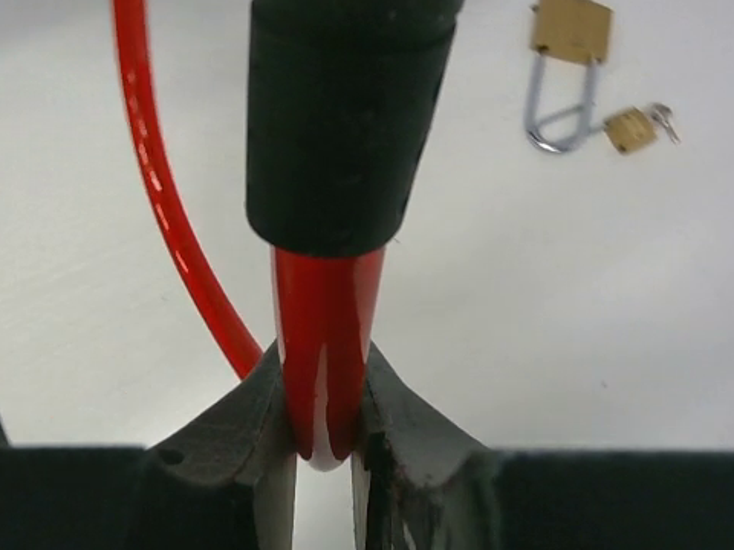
the surface at (328,313) to the surface at (591,126) straight line (centimeters) = 44
sensor-to-surface at (665,405) distance (centimeters) = 42
camera depth of the surface at (81,177) (centimeters) = 41
dist the surface at (665,405) to the surface at (480,213) (centimeters) = 18
the surface at (74,342) → the surface at (81,177) length (centimeters) = 12
the surface at (480,213) depth estimate (centimeters) = 44
